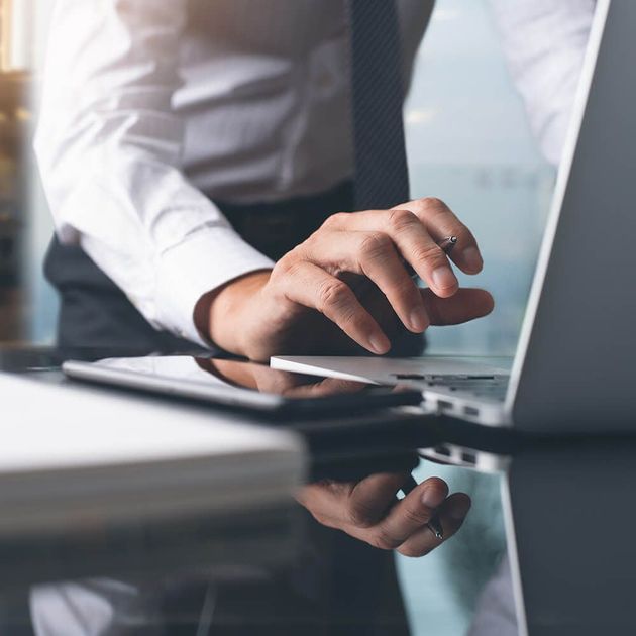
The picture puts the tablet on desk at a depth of 78.8 centimeters.
